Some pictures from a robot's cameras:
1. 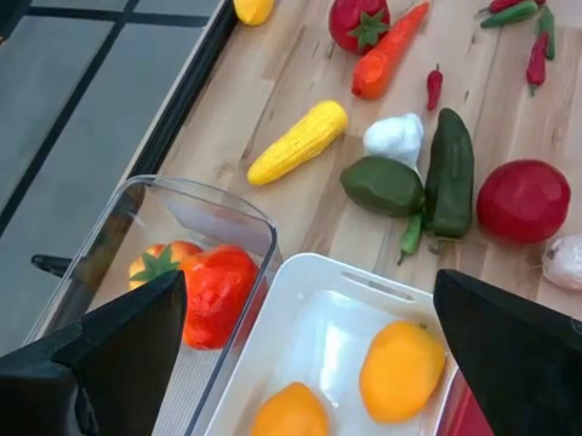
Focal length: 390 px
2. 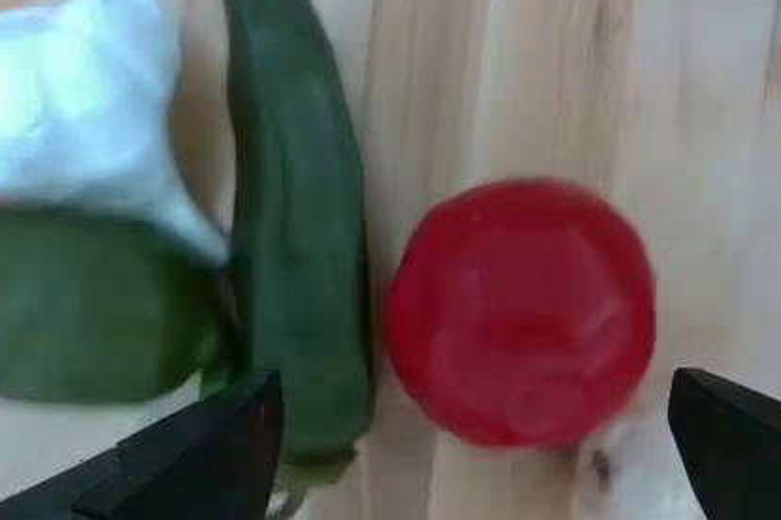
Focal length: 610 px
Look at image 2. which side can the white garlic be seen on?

Left

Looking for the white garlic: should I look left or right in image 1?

Right

